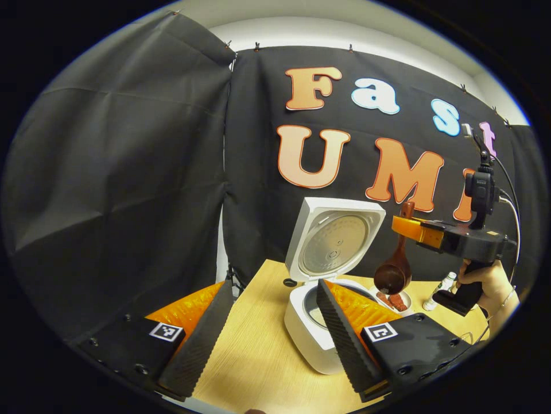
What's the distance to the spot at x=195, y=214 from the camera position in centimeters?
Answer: 77.6 centimeters.
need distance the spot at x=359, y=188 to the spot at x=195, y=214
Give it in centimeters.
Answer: 73.9 centimeters.
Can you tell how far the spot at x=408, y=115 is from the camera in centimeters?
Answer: 58.6 centimeters.
